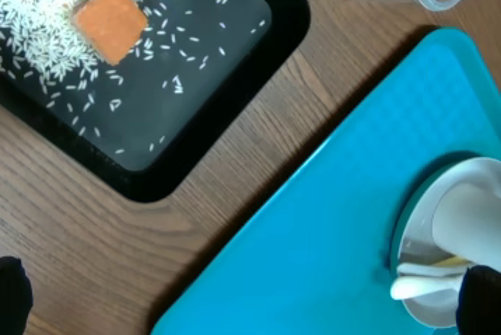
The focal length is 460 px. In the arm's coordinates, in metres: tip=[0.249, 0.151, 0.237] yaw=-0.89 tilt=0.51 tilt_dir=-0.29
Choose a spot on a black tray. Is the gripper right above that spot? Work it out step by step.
Black tray: at (167, 125)
Where the gripper would land: (97, 110)
Error right in the image ≈ 0.049 m
Error up in the image ≈ -0.014 m
Image right, in the arm's axes = (cos(yaw), sin(yaw)) = (cos(-0.89), sin(-0.89)) = (0.629, -0.777)
Image up, in the arm's axes = (-sin(yaw), cos(yaw)) = (0.777, 0.629)
Move = error right · image right + error up · image up = 0.049 · (0.629, -0.777) + (-0.014) · (0.777, 0.629) = (0.020, -0.047) m
Target = tip + move = (0.249, 0.151) + (0.020, -0.047) = (0.269, 0.104) m
Length of the move = √(0.020² + (-0.047)²) = 0.051 m
Lined up (within 0.02 m)? 0.051 ≥ 0.02, so no
